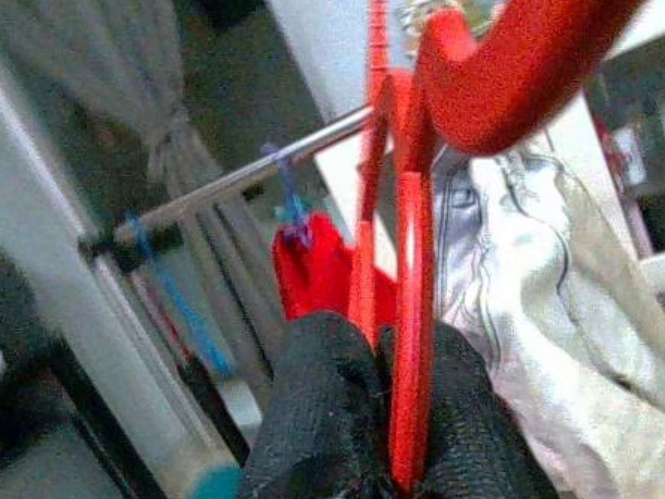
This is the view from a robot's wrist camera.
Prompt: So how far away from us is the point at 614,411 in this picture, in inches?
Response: 15.2 inches.

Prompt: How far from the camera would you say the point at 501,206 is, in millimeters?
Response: 454 millimeters.

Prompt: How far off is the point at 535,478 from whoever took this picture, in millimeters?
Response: 62 millimeters.

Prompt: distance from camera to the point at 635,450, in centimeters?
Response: 38.1 centimeters.

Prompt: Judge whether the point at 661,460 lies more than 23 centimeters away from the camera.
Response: Yes.

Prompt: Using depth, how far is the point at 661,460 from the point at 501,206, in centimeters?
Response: 20.2 centimeters.

